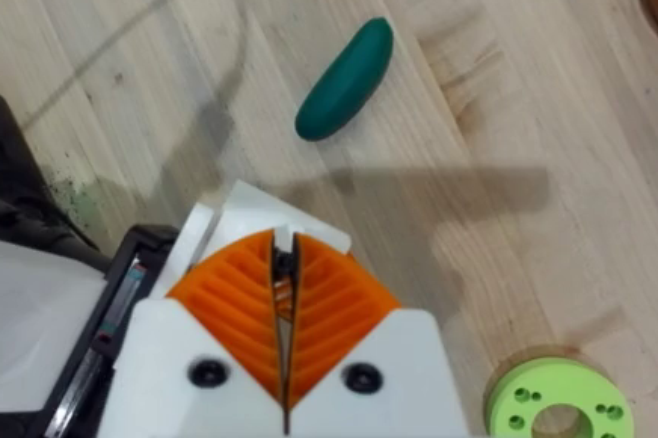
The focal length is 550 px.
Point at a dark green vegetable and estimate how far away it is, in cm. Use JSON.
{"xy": [344, 88], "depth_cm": 35.0}
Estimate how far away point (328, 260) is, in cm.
15.5
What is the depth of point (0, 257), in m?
0.17
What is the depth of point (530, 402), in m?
0.36
